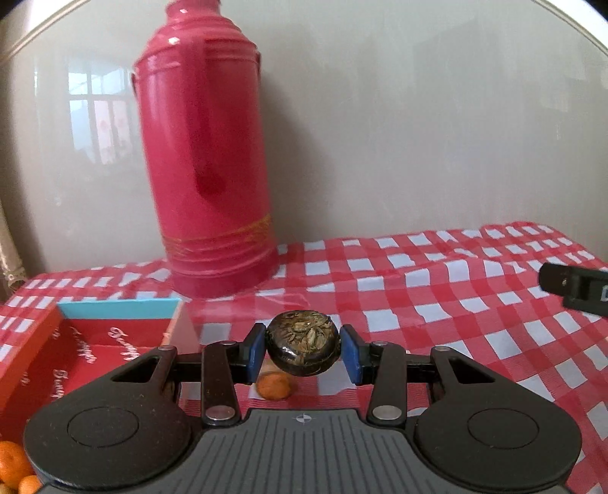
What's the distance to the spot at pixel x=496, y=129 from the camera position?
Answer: Along the camera's viewing axis, the spot at pixel x=496, y=129 is 38.8 centimeters out.
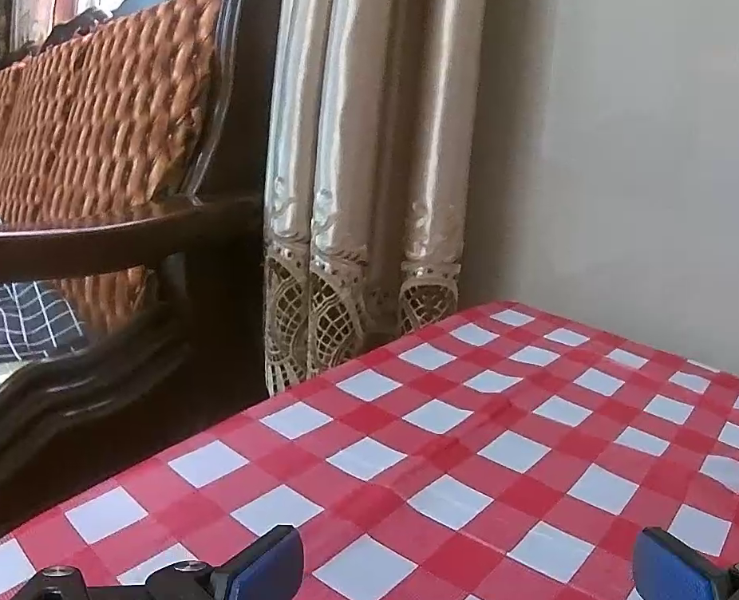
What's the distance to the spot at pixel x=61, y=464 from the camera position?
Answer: Along the camera's viewing axis, the spot at pixel x=61, y=464 is 56.9 centimeters out.
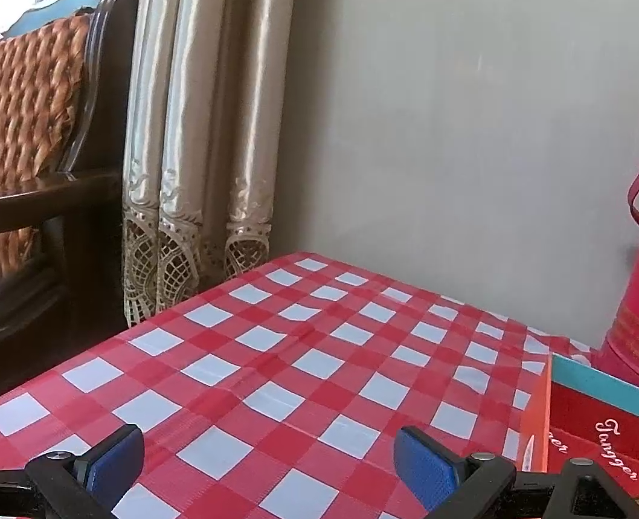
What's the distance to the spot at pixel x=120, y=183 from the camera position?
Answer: Along the camera's viewing axis, the spot at pixel x=120, y=183 is 62.6 centimeters out.
